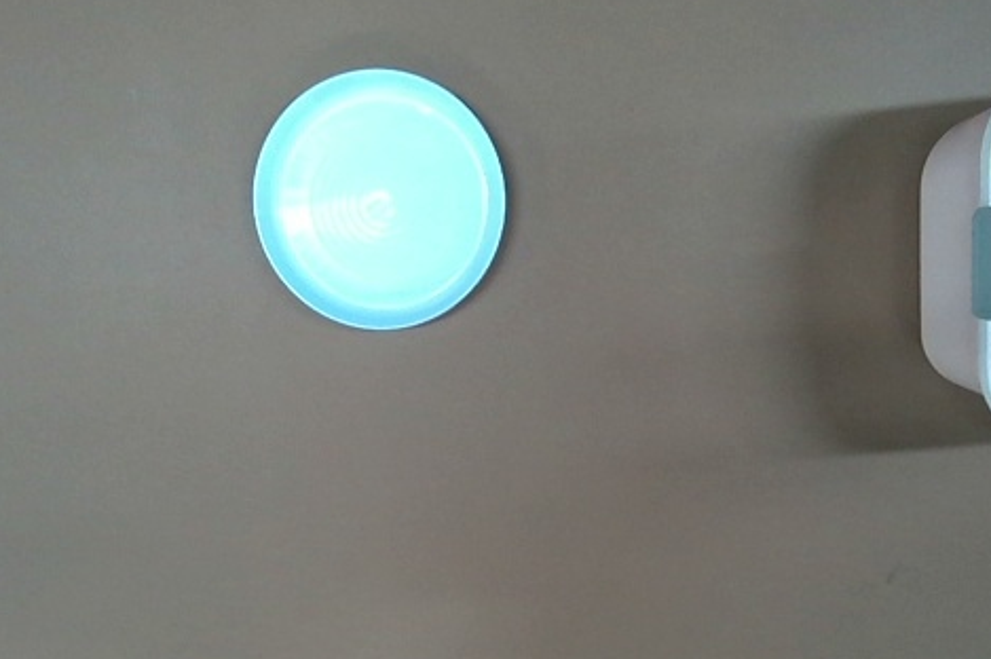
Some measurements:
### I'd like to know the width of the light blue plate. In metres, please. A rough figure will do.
around 0.18 m

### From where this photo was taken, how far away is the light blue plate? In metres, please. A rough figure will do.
around 0.60 m

